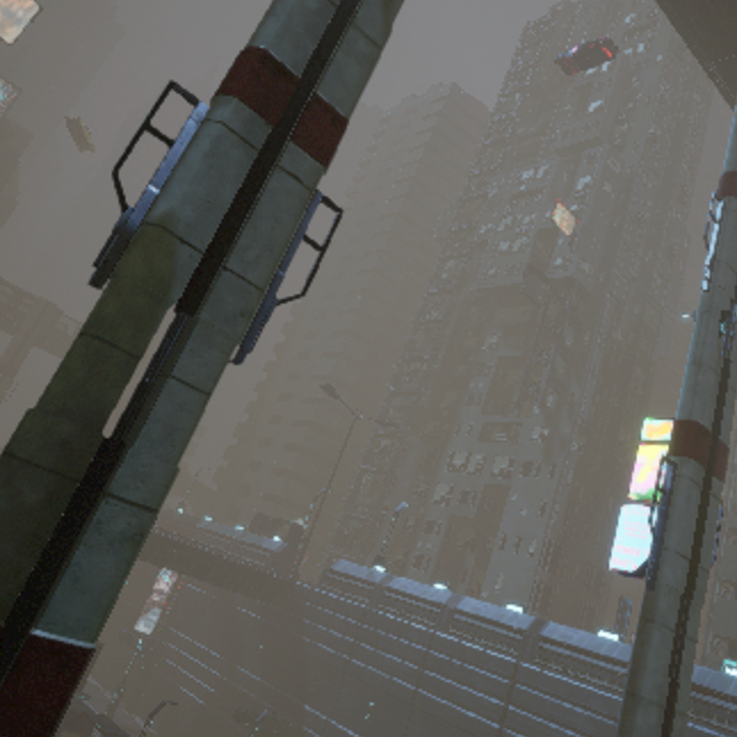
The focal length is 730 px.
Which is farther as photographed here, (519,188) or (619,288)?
(519,188)

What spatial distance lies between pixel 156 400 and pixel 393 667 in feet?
116

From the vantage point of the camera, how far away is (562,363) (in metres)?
62.1

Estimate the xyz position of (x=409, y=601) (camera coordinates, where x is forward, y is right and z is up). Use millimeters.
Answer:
(44260, 2676, -13009)

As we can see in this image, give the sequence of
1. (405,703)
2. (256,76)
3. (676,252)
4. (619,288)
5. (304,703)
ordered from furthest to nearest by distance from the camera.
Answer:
(676,252) → (619,288) → (304,703) → (405,703) → (256,76)

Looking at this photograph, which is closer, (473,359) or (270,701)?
(270,701)

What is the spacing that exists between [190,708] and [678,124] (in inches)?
2701

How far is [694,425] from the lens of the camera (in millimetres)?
20174

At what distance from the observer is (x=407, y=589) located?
45038mm

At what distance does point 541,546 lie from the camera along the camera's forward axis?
55878 mm

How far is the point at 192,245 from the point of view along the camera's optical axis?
1125 cm

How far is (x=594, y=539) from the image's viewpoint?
60.0 m

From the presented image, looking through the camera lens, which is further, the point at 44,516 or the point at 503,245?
the point at 503,245

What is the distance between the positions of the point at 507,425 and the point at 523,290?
1216 cm

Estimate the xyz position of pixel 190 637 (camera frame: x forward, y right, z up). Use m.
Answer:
(59.66, -12.77, -19.45)

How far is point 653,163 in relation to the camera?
67764 mm

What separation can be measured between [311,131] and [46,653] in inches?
334

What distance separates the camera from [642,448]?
2198 centimetres

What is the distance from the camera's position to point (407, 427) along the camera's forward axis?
70566mm

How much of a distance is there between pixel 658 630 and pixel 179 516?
57546 millimetres

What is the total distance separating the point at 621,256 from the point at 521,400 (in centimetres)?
1662

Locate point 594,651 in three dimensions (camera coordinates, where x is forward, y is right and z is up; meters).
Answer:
(34.24, 10.46, -12.58)

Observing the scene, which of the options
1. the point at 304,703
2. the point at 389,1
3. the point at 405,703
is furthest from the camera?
the point at 304,703
